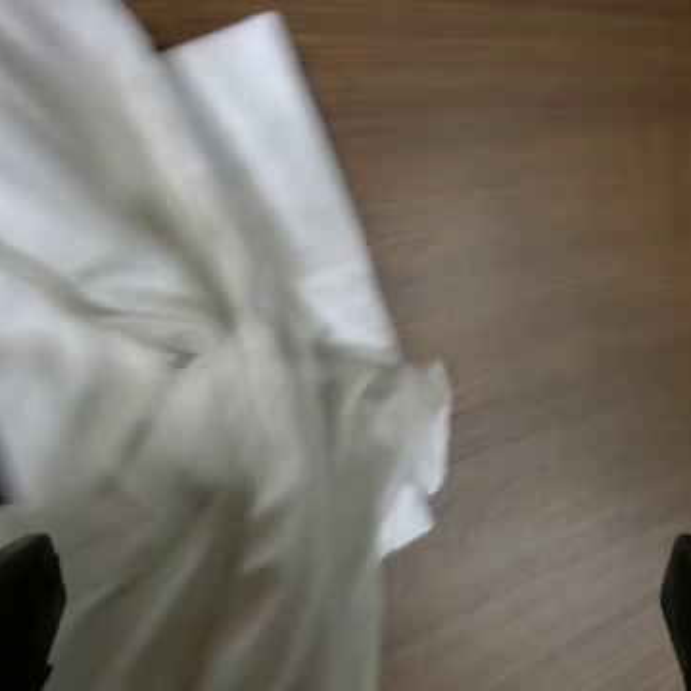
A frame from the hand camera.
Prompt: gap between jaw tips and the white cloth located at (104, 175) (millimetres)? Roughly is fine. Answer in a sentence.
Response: Distance from the claw tips to the white cloth is estimated at 137 mm.

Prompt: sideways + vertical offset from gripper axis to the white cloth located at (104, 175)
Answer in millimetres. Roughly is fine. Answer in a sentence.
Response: To line the gripper up with the white cloth located at (104, 175) in its own frame, it should move 74 mm to the left and 38 mm up.

